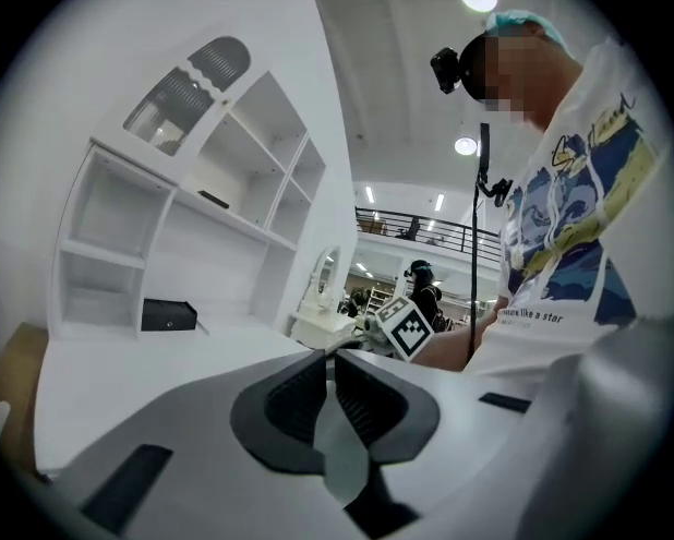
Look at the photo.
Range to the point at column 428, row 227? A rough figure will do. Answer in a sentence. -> I'd say 4.6 metres.
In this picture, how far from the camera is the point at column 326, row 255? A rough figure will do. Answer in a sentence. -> I'd estimate 1.8 metres.
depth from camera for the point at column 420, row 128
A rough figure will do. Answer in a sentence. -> It's 3.2 metres away.
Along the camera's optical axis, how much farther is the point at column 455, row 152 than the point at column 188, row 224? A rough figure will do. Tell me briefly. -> 2.8 metres, approximately.
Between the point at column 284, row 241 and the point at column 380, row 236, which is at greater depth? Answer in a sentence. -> The point at column 380, row 236 is deeper.
